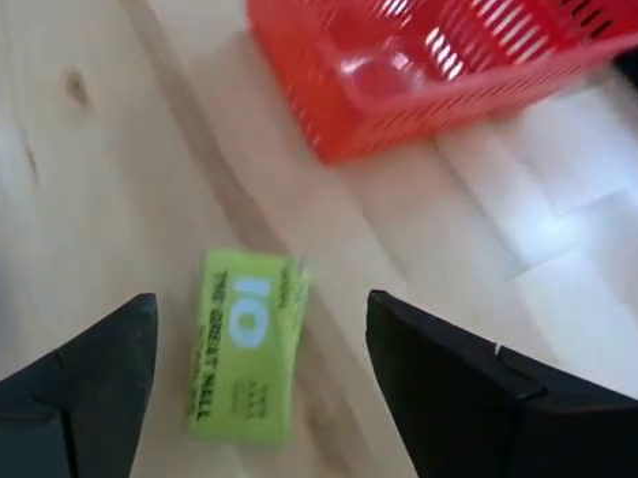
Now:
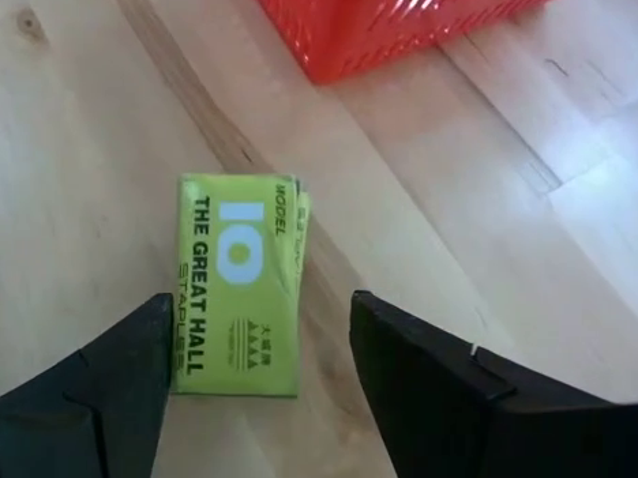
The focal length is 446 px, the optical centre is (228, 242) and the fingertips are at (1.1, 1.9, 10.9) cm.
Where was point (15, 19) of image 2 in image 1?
[66, 81]
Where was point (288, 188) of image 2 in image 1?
[292, 270]
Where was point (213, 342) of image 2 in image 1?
[220, 395]
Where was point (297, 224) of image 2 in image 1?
[297, 297]
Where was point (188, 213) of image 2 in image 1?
[208, 283]
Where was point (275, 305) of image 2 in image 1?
[273, 367]
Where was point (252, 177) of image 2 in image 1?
[263, 257]
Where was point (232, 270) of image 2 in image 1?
[240, 335]
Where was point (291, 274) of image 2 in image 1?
[288, 342]
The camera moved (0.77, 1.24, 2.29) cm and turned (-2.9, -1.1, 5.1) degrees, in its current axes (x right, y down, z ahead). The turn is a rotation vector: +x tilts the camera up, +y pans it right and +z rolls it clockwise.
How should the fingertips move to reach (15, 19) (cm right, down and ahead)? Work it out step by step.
Same point in image 1: (66, 81)
Lens distortion: small
Corrected for the turn = (66, 81) rotated by (2.9, 1.1, -5.1) degrees = (58, 71)
Shift in y = 71 - 19 = 52 px
Pixels from centre = 71 - 242 = -171 px
Depth = (focal length * move down - pixels from centre * move ahead) / shift = (446 * 1.24 - (-171) * 2.29) / 52 = (553.04 - (-391.59)) / 52 = 944.63 / 52 = 18.2 cm
Right of the camera = (x - centre x) * depth / focal length = (15 - 228) * 18.2 / 446 = -8.7 cm
Down from the camera = (y - centre y) * depth / focal length = (19 - 242) * 18.2 / 446 = -9.1 cm
Offset = (right, down, depth) - fingertips = (-8.7, -9.1, 18.2) - (1.1, 1.9, 10.9) = (-9.8, -11.0, 7.3) cm
Between the fingers? no
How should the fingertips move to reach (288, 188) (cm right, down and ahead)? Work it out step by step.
Same point in image 1: (292, 270)
Lens distortion: small
Corrected for the turn = (292, 270) rotated by (2.9, 1.1, -5.1) degrees = (302, 241)
Shift in y = 241 - 188 = 53 px
Pixels from centre = 241 - 242 = -1 px
Depth = (focal length * move down - pixels from centre * move ahead) / shift = (446 * 1.24 - (-1) * 2.29) / 53 = (553.04 - (-2.29)) / 53 = 555.33 / 53 = 10.5 cm
Right of the camera = (x - centre x) * depth / focal length = (288 - 228) * 10.5 / 446 = 1.4 cm
Down from the camera = (y - centre y) * depth / focal length = (188 - 242) * 10.5 / 446 = -1.3 cm
Offset = (right, down, depth) - fingertips = (1.4, -1.3, 10.5) - (1.1, 1.9, 10.9) = (0.3, -3.2, -0.4) cm
Between the fingers? no
